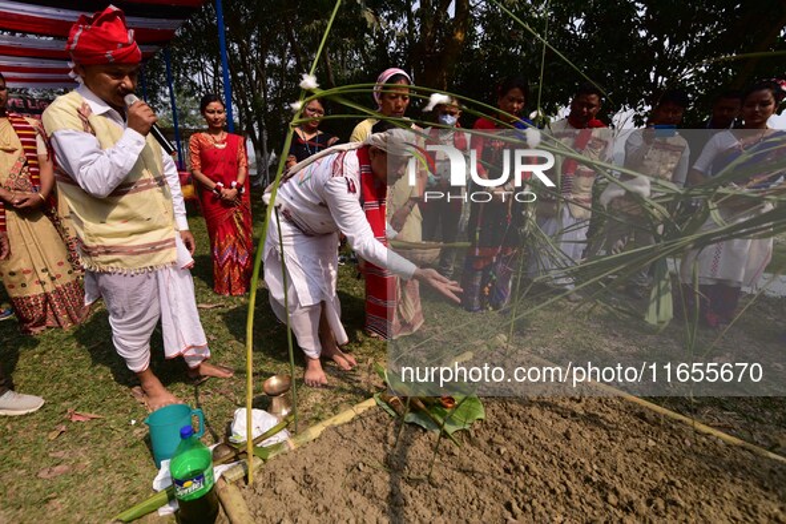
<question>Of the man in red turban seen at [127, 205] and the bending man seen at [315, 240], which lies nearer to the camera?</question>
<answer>man in red turban</answer>
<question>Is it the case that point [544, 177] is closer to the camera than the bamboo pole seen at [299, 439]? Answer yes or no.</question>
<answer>yes</answer>
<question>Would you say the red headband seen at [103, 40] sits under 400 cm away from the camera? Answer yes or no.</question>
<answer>yes</answer>
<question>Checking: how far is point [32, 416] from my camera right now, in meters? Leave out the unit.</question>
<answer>2.441</answer>
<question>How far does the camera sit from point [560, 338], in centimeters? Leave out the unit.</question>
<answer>152.6</answer>
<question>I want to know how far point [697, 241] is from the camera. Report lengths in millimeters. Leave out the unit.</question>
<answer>1290</answer>
